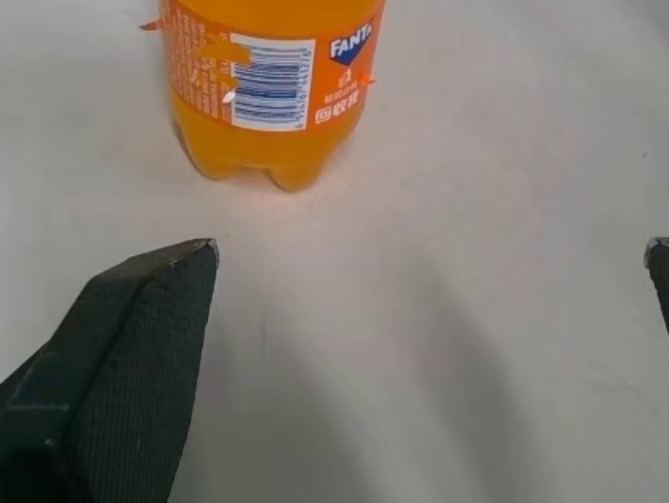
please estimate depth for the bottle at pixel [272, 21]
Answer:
Roughly 12.8 centimetres.
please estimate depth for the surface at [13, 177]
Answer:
Roughly 17.8 centimetres.
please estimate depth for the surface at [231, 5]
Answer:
Roughly 12.5 centimetres.
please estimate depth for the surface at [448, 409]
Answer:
Roughly 15.4 centimetres.
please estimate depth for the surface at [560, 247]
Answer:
Roughly 18.7 centimetres.
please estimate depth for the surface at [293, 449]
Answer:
Roughly 14.4 centimetres.
